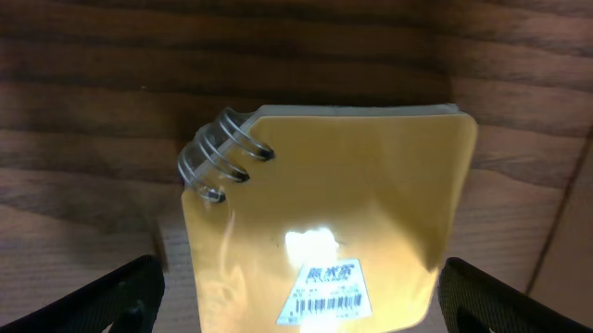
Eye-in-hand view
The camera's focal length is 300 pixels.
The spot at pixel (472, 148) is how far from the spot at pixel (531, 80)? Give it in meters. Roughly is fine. 0.03 meters.
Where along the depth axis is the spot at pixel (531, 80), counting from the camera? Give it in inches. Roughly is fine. 4 inches.
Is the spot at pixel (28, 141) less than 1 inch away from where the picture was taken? Nope.
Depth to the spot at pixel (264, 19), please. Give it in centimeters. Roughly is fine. 7 centimeters.
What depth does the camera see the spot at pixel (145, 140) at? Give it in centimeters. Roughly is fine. 8 centimeters.
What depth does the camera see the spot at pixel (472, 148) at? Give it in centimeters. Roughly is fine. 8 centimeters.
